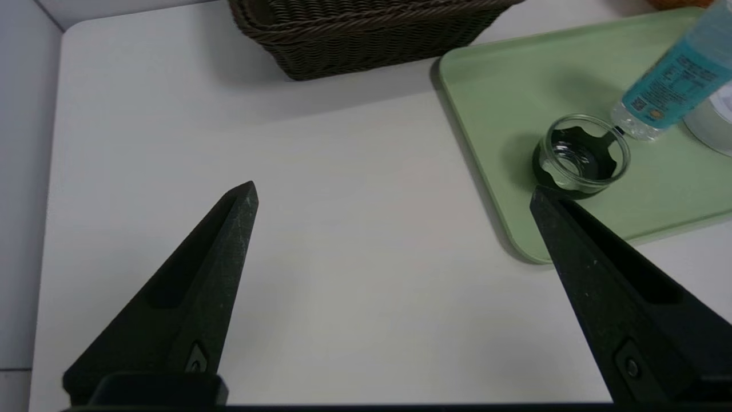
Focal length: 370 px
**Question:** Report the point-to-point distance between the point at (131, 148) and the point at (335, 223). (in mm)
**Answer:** 236

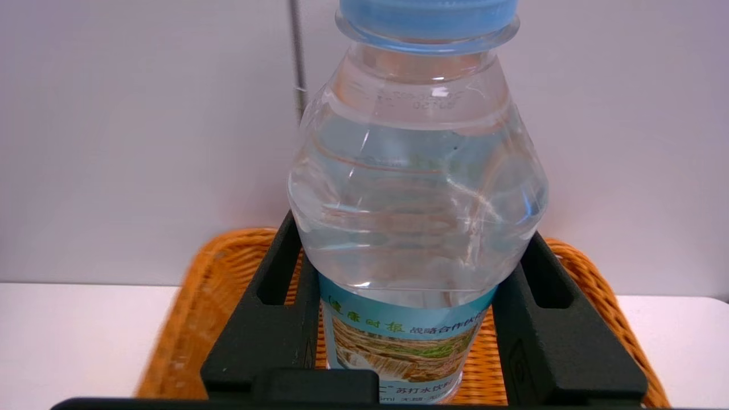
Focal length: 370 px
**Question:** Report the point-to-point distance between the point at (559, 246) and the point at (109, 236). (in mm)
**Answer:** 370

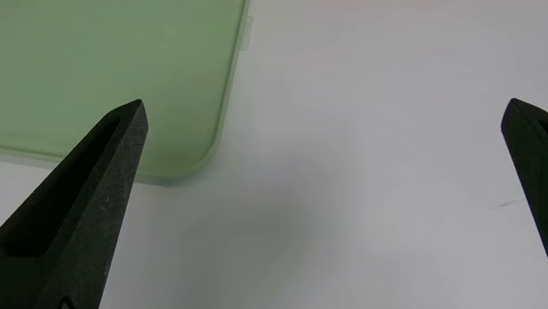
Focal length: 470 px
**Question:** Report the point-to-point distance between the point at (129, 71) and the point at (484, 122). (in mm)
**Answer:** 258

